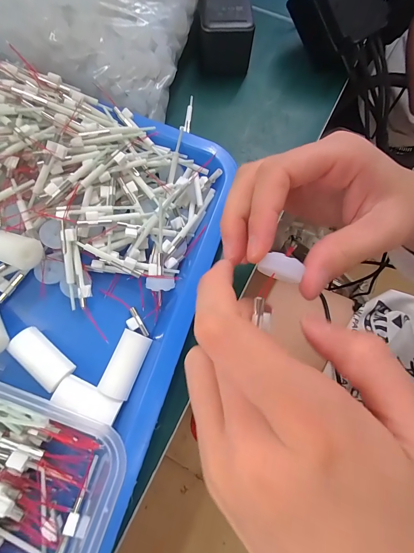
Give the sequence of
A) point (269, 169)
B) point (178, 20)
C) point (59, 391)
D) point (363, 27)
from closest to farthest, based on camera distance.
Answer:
point (269, 169)
point (59, 391)
point (178, 20)
point (363, 27)

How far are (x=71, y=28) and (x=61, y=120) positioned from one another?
0.082m

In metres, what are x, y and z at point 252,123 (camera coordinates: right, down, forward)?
(0.047, -0.159, 0.287)

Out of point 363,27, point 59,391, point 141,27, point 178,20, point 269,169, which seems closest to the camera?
point 269,169

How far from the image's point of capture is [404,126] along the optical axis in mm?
604

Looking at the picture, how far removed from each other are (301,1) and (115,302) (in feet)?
1.137

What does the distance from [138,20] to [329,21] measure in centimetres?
18.9

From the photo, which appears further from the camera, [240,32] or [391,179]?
[240,32]

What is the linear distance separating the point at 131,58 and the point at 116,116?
0.176 feet

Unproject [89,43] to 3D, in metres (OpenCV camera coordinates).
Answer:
(-0.097, -0.193, 0.221)

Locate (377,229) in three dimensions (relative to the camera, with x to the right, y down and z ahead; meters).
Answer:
(0.081, -0.023, 0.140)

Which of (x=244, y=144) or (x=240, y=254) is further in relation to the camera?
(x=244, y=144)

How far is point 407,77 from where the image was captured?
471mm

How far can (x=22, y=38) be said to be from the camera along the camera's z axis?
8.67 inches

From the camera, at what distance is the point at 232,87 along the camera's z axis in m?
0.305

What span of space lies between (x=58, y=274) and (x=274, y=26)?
0.388 m

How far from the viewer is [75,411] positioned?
18.5cm

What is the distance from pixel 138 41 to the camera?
0.743ft

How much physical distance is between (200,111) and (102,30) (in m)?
0.109

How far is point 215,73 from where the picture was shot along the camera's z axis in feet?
0.990

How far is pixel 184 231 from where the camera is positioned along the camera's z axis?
22.8 cm

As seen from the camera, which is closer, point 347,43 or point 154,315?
point 154,315

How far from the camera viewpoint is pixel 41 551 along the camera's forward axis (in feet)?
0.564
